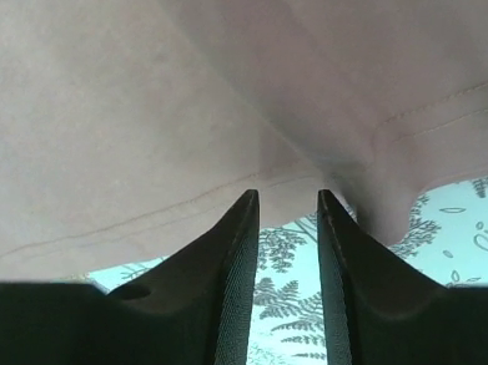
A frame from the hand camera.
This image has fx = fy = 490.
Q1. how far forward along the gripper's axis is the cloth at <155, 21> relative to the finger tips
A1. Around 0.023 meters.

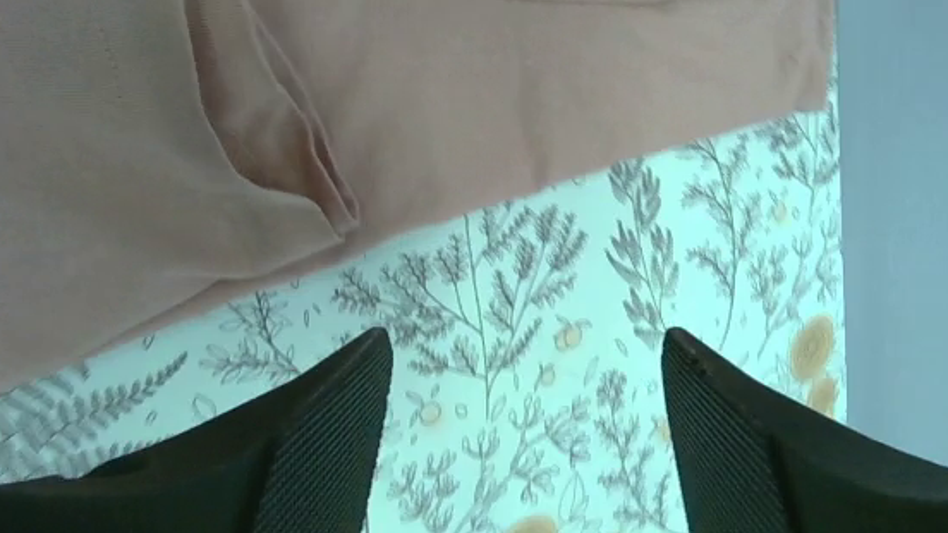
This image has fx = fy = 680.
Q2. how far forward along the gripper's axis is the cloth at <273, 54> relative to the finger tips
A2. Around 0.093 meters.

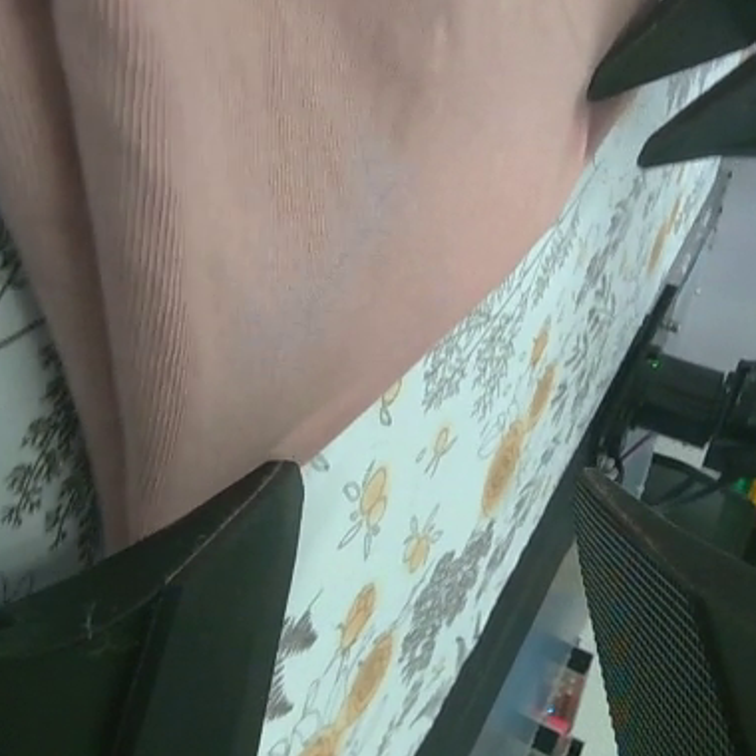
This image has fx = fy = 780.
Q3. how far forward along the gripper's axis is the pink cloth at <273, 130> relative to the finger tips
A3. Around 0.024 meters.

